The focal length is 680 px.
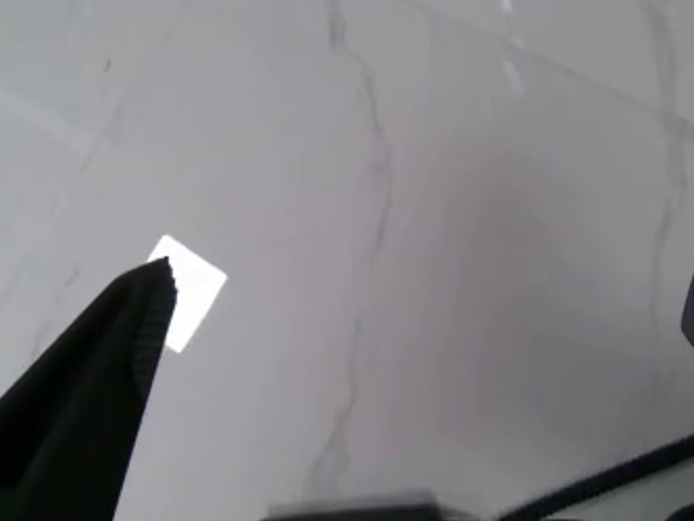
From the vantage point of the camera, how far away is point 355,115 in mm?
824

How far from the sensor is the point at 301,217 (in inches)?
32.18

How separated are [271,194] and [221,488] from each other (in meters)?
0.354

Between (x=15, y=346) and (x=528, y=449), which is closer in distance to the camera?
(x=528, y=449)

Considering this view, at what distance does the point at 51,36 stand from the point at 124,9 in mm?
112

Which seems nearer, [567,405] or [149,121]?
[567,405]

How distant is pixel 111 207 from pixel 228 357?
253mm

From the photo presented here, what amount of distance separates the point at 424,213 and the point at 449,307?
4.45 inches

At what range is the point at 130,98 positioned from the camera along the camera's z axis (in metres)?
0.904

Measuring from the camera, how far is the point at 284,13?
876 mm

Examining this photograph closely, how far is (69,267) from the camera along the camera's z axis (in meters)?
0.878

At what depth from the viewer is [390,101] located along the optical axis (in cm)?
81.8

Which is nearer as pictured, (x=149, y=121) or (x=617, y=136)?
(x=617, y=136)

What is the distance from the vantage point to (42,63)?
3.116ft

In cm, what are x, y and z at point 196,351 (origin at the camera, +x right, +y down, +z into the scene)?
(-18.0, 11.1, 81.8)

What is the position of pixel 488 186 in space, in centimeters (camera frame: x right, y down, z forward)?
(16.3, -8.3, 77.1)

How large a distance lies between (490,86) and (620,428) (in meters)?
0.411

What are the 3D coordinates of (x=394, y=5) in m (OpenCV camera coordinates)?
(0.060, -0.312, 0.844)

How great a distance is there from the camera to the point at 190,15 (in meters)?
0.908

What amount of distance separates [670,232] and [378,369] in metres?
0.352

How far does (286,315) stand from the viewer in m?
0.802
